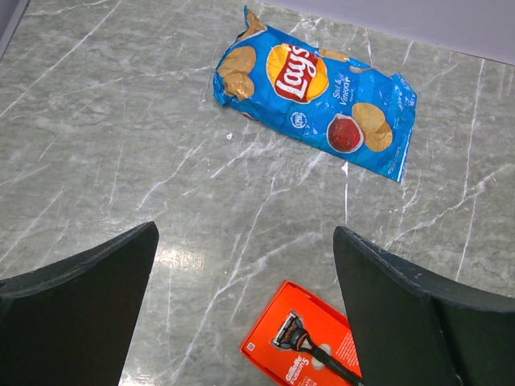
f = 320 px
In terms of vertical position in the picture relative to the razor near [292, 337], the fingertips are further up.
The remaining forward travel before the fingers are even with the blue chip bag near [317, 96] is 0.317m.
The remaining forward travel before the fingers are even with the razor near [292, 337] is 0.024m.
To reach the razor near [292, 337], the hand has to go right.
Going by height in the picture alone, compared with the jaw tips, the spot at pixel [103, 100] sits higher.
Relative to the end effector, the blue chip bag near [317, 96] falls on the right.
